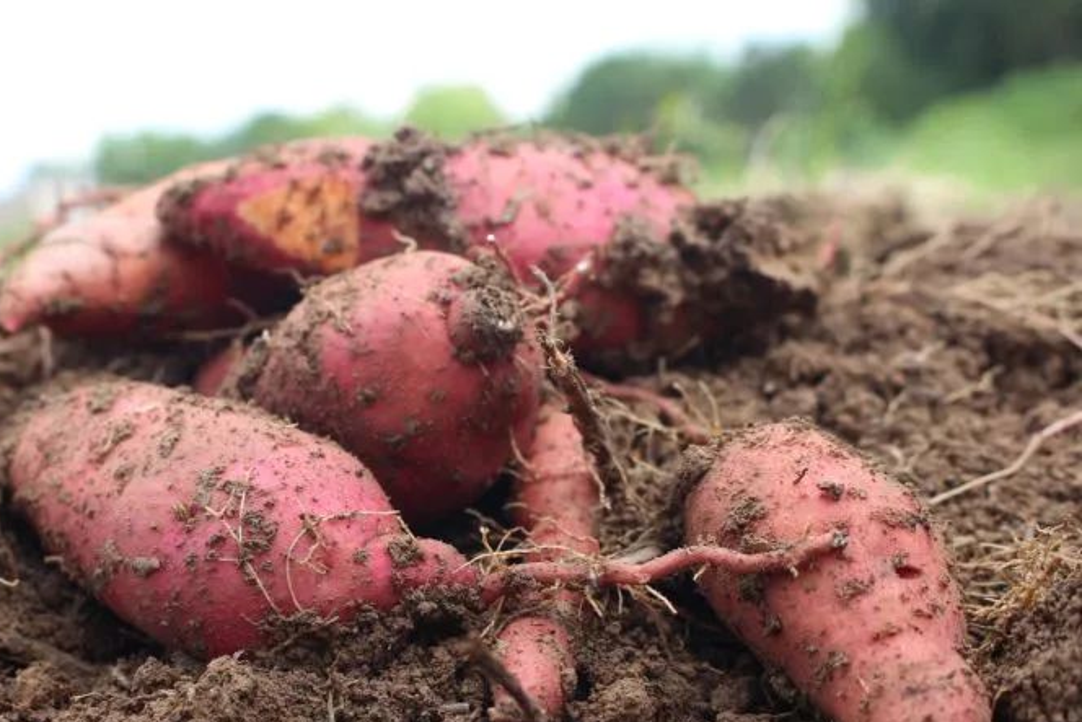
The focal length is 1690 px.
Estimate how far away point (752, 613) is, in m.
0.484
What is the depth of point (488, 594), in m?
0.492
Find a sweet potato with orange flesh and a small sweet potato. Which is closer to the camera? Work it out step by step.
Sweet potato with orange flesh: at (448, 214), depth ≈ 56.2 cm
Small sweet potato: at (212, 515), depth ≈ 49.1 cm
Depths: 49.1 < 56.2
Closer: small sweet potato
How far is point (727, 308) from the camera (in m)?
0.586
